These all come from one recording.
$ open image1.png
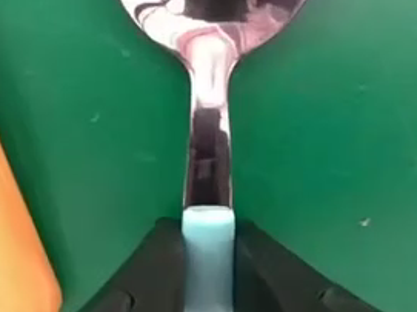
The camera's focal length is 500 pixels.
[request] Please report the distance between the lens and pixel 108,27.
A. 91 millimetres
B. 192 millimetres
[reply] A.
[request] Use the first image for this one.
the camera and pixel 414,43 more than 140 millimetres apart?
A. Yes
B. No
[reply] B.
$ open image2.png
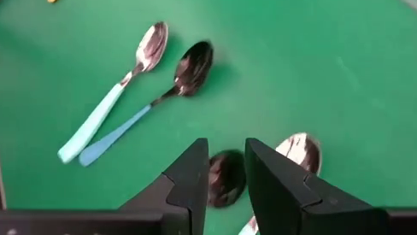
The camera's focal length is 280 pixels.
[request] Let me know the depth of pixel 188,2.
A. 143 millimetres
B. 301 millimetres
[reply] B.
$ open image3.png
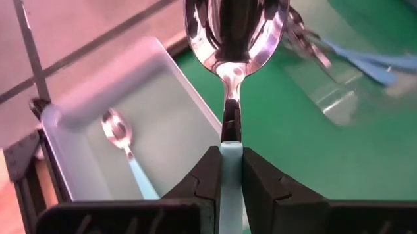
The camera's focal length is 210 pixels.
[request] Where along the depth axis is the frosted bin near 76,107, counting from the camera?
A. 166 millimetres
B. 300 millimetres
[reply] B.
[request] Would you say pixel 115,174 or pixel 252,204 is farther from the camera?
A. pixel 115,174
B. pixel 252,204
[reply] A.
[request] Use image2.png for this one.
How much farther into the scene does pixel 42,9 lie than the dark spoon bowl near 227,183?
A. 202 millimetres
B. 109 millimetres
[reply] A.
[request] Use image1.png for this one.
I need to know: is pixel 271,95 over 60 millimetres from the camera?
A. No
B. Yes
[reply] B.
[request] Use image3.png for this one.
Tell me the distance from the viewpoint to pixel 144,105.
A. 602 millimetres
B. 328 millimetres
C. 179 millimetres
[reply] B.
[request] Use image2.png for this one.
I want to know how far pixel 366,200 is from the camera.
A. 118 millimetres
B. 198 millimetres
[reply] B.
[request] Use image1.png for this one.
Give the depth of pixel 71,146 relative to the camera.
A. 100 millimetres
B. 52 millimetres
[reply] A.
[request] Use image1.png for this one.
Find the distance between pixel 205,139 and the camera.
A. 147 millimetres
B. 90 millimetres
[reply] B.
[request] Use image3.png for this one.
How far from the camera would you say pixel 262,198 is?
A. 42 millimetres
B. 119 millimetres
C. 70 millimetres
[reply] C.
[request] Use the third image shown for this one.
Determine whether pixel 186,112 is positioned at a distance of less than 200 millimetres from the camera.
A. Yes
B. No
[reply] B.
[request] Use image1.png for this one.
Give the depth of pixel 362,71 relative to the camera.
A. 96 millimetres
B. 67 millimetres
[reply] A.
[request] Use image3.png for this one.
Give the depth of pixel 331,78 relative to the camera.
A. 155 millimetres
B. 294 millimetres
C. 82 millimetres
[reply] B.
